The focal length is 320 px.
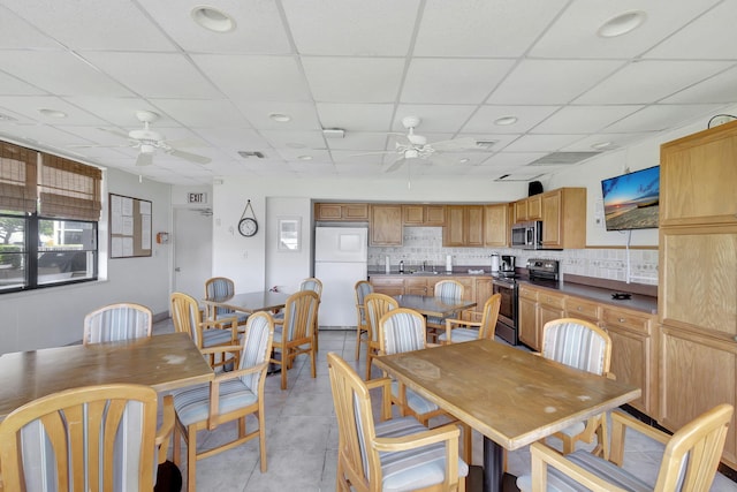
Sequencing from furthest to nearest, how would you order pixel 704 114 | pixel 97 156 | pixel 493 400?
pixel 97 156, pixel 704 114, pixel 493 400

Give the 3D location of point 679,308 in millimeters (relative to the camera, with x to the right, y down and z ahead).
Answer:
(2216, 442, 2287)

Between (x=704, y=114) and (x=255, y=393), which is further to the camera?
(x=704, y=114)

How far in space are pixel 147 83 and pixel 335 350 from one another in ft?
11.4

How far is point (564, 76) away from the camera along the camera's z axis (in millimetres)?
2107

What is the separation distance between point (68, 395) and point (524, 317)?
457 centimetres

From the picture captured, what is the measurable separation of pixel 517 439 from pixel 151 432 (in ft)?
4.35

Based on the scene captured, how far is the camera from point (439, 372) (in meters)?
1.73

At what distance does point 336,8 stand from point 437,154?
1927mm

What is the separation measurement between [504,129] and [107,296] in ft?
18.7

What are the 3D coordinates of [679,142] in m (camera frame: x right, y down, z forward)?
(2.22, -0.74, 2.29)

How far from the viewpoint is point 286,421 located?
8.52ft

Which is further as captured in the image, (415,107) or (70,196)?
(70,196)

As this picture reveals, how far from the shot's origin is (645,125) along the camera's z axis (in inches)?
116

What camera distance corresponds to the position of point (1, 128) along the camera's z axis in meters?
3.12

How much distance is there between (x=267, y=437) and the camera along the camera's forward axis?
7.82ft

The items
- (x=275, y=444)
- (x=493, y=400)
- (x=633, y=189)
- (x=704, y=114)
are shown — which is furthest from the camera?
(x=633, y=189)

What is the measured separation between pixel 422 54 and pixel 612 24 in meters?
0.95

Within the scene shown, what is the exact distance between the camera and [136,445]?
117 cm

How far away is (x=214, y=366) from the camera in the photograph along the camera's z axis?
320cm

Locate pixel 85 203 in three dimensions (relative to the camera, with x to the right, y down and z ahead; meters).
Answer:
(-3.78, -0.57, 4.30)

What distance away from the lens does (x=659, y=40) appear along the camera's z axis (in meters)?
1.74

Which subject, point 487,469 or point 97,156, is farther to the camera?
point 97,156
